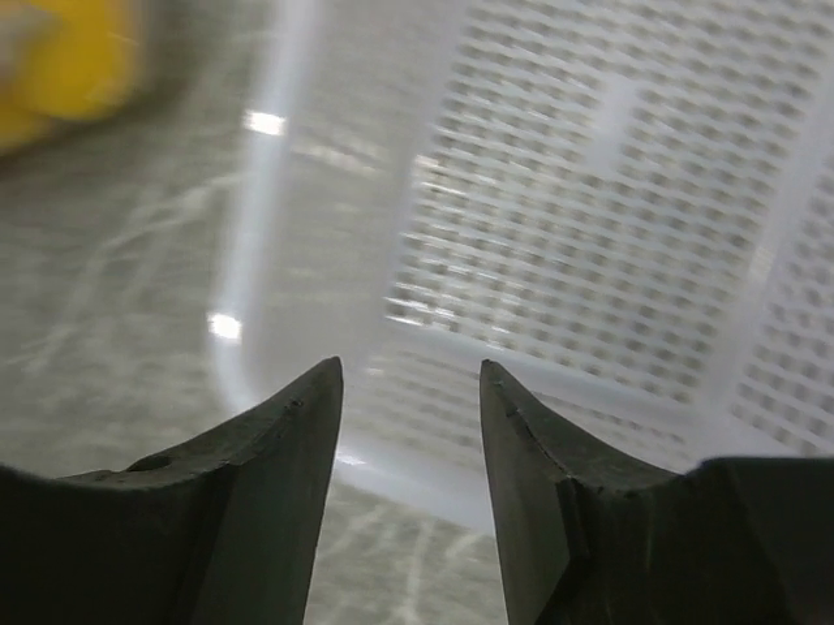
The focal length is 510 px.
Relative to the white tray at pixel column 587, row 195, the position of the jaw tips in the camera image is lower.
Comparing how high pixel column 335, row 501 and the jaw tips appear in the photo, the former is lower.
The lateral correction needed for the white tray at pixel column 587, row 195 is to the right.
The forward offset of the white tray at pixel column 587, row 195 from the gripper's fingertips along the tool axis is 5.6 in.
